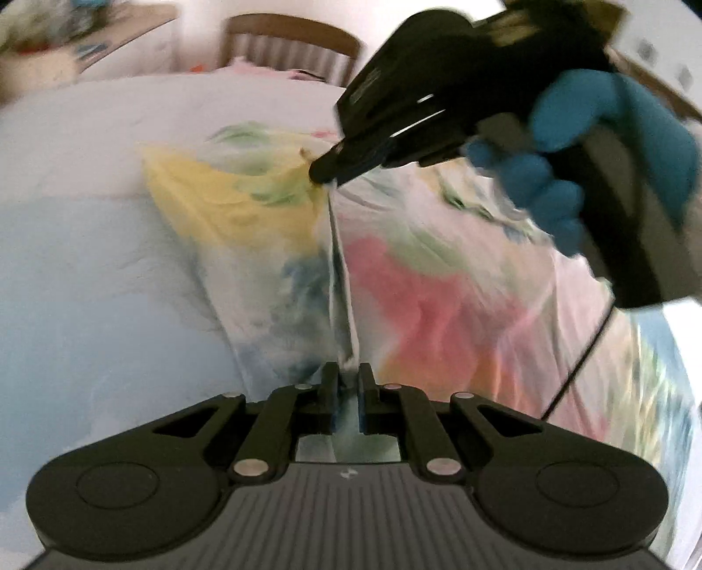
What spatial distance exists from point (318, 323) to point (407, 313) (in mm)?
58

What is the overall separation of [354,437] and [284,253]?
0.110 m

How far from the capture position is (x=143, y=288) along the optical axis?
0.160 metres

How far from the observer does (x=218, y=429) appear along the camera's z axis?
71 millimetres

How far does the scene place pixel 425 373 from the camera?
17.6 centimetres

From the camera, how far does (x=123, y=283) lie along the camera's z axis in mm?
158

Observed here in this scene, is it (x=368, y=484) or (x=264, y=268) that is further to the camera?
(x=264, y=268)

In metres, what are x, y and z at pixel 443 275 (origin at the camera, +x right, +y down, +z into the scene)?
(0.069, -0.012, 0.228)

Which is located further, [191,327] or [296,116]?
[296,116]

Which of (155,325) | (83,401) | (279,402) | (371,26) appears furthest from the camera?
(371,26)

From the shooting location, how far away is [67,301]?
139mm

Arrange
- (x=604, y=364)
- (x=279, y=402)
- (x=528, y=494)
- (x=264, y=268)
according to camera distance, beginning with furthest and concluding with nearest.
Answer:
(x=604, y=364)
(x=264, y=268)
(x=279, y=402)
(x=528, y=494)

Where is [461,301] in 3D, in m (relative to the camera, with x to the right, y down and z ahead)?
(0.079, 0.006, 0.218)

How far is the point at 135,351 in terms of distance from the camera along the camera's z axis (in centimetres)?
14.0

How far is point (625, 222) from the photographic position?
0.291 feet

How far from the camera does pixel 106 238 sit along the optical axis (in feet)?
0.558

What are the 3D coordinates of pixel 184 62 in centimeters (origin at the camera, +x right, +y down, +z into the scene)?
(-52.4, -74.1, 76.9)

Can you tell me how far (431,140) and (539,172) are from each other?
5.3 centimetres

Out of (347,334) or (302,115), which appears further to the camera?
(302,115)

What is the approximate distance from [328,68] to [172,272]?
0.909 m

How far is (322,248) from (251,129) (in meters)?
0.164

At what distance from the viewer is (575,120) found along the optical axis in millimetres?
85

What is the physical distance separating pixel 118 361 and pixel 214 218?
0.328 ft
